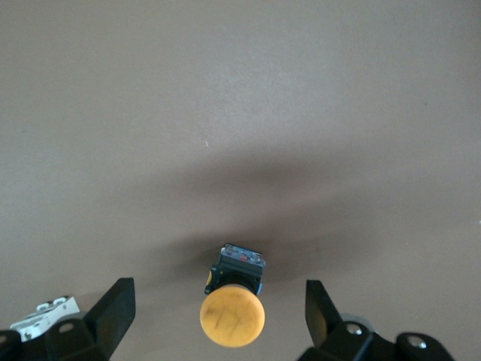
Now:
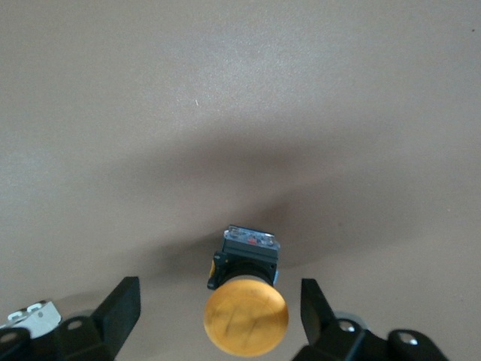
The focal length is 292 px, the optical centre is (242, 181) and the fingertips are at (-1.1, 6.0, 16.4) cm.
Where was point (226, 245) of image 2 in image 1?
[222, 260]
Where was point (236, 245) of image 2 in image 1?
[230, 260]
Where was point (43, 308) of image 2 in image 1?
[67, 302]
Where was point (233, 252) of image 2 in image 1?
[227, 266]
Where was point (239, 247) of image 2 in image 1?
[232, 262]
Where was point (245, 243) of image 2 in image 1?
[237, 259]
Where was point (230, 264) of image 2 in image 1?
[223, 275]
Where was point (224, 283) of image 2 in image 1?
[217, 289]
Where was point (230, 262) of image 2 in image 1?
[224, 273]
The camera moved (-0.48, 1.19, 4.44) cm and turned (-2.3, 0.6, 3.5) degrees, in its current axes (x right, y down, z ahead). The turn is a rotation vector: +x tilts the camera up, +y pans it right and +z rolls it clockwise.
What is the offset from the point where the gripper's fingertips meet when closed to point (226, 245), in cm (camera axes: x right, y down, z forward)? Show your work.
Match in image 1: (222, 260)
Lens distortion: small
With the camera's turn undone = (222, 260) rotated by (2.3, -0.6, -3.5) degrees = (224, 249)
Shift in y = 249 - 245 = 4 px, too small to triangulate
Depth by eye ≈ 17.4 cm
Right of the camera = (x - centre x) * depth / focal length = (226 - 242) * 17.4 / 292 = -1.0 cm
Down from the camera = (y - centre y) * depth / focal length = (245 - 181) * 17.4 / 292 = 3.8 cm
Offset = (right, down, depth) - fingertips = (-1.0, 3.8, 17.4) - (-1.1, 6.0, 16.4) = (0.1, -2.2, 1.0) cm
Would closing now pinch that exact spot? no
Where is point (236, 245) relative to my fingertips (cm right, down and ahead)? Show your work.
Match in image 1: (230, 260)
Lens distortion: small
With the camera's turn undone = (230, 260) rotated by (2.3, -0.6, -3.5) degrees = (232, 248)
Shift in x = 232 - 236 = -4 px, too small to triangulate
Depth by eye ≈ 17.5 cm
Right of the camera = (x - centre x) * depth / focal length = (236 - 242) * 17.5 / 292 = -0.4 cm
Down from the camera = (y - centre y) * depth / focal length = (245 - 181) * 17.5 / 292 = 3.8 cm
Offset = (right, down, depth) - fingertips = (-0.4, 3.8, 17.5) - (-1.1, 6.0, 16.4) = (0.7, -2.2, 1.1) cm
Would closing now pinch that exact spot? no
